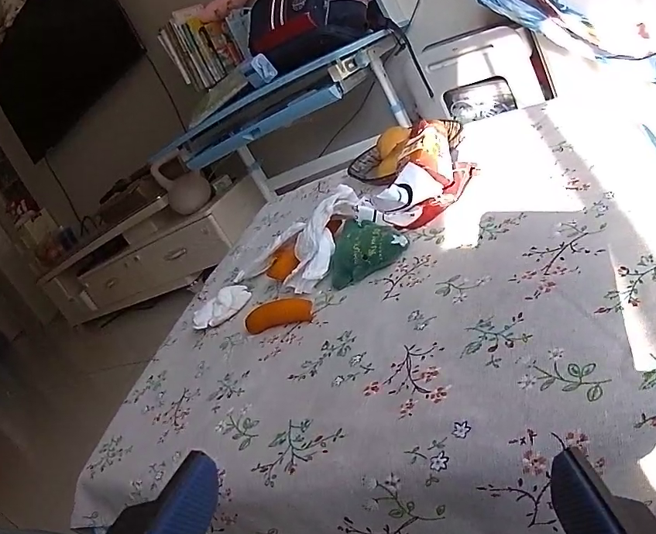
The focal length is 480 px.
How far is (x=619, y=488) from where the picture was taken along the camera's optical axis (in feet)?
0.484

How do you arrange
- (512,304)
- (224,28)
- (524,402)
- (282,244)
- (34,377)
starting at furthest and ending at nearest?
1. (34,377)
2. (224,28)
3. (282,244)
4. (512,304)
5. (524,402)

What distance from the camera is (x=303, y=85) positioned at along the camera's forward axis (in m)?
1.149

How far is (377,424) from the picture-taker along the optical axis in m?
0.225

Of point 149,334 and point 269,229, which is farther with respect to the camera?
point 149,334

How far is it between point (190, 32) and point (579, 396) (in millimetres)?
1656

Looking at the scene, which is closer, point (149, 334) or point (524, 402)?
point (524, 402)

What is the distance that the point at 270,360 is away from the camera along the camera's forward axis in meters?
0.337

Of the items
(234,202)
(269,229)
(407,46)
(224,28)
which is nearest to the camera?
(269,229)

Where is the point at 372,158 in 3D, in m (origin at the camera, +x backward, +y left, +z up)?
(-0.610, -0.056, 0.143)

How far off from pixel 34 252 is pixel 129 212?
3.658 ft

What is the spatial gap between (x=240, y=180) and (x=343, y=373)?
1539mm

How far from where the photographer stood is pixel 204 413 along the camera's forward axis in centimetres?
32.0

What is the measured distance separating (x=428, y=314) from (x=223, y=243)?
1453 millimetres

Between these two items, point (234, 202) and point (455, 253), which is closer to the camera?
point (455, 253)

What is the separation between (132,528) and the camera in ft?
0.250

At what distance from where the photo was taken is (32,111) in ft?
6.914

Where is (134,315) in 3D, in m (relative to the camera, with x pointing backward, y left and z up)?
(-2.178, 0.950, -0.212)

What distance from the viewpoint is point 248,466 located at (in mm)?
247

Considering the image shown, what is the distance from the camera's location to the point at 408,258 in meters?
0.362

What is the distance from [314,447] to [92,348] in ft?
7.532

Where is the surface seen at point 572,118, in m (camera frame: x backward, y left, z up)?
(-0.441, -0.253, 0.167)

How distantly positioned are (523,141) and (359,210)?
0.200 m
